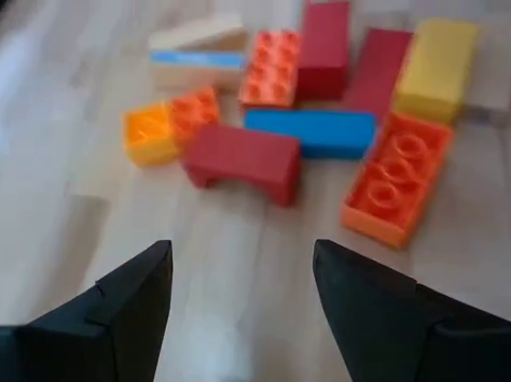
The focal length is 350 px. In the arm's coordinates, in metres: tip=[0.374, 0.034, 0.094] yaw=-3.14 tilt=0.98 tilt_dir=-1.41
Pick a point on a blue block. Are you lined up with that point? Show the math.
Blue block: at (334, 133)
Spot straight below the gripper: (267, 324)
Gap right in the picture ≈ 0.049 m
Gap up in the picture ≈ 0.096 m
Picture right, in the arm's axes = (cos(yaw), sin(yaw)) = (cos(-3.14), sin(-3.14)) = (-1.000, -0.002)
Picture up, in the arm's axes = (-sin(yaw), cos(yaw)) = (0.002, -1.000)
Move = gap right * picture right + gap up * picture up = 0.049 * (-1.000, -0.002) + 0.096 * (0.002, -1.000) = (-0.049, -0.096) m
Target = tip + move = (0.374, 0.034) + (-0.049, -0.096) = (0.325, -0.062) m
Distance to move = sqrt((-0.049)^2 + (-0.096)^2) = 0.108 m
Lined up (within 0.02 m)? 0.108 >= 0.02, so no
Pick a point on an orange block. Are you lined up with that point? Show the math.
Orange block: at (385, 202)
Spot straight below the gripper: (267, 324)
Gap right in the picture ≈ 0.064 m
Gap up in the picture ≈ 0.048 m
Picture right, in the arm's axes = (cos(yaw), sin(yaw)) = (cos(-3.14), sin(-3.14)) = (-1.000, -0.002)
Picture up, in the arm's axes = (-sin(yaw), cos(yaw)) = (0.002, -1.000)
Move = gap right * picture right + gap up * picture up = 0.064 * (-1.000, -0.002) + 0.048 * (0.002, -1.000) = (-0.064, -0.048) m
Target = tip + move = (0.374, 0.034) + (-0.064, -0.048) = (0.310, -0.014) m
Distance to move = sqrt((-0.064)^2 + (-0.048)^2) = 0.080 m
Lined up (within 0.02 m)? 0.080 >= 0.02, so no
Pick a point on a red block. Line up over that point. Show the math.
Red block: at (322, 60)
Spot straight below the gripper: (267, 324)
Gap right in the picture ≈ 0.050 m
Gap up in the picture ≈ 0.138 m
Picture right, in the arm's axes = (cos(yaw), sin(yaw)) = (cos(-3.14), sin(-3.14)) = (-1.000, -0.002)
Picture up, in the arm's axes = (-sin(yaw), cos(yaw)) = (0.002, -1.000)
Move = gap right * picture right + gap up * picture up = 0.050 * (-1.000, -0.002) + 0.138 * (0.002, -1.000) = (-0.050, -0.138) m
Target = tip + move = (0.374, 0.034) + (-0.050, -0.138) = (0.324, -0.104) m
Distance to move = sqrt((-0.050)^2 + (-0.138)^2) = 0.147 m
Lined up before moving (within 0.02 m)? 0.147 >= 0.02, so no
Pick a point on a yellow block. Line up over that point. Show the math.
Yellow block: at (430, 89)
Spot straight below the gripper: (267, 324)
Gap right in the picture ≈ 0.098 m
Gap up in the picture ≈ 0.102 m
Picture right, in the arm's axes = (cos(yaw), sin(yaw)) = (cos(-3.14), sin(-3.14)) = (-1.000, -0.002)
Picture up, in the arm's axes = (-sin(yaw), cos(yaw)) = (0.002, -1.000)
Move = gap right * picture right + gap up * picture up = 0.098 * (-1.000, -0.002) + 0.102 * (0.002, -1.000) = (-0.098, -0.102) m
Target = tip + move = (0.374, 0.034) + (-0.098, -0.102) = (0.276, -0.068) m
Distance to move = sqrt((-0.098)^2 + (-0.102)^2) = 0.141 m
Lined up before moving (within 0.02 m)? 0.141 >= 0.02, so no
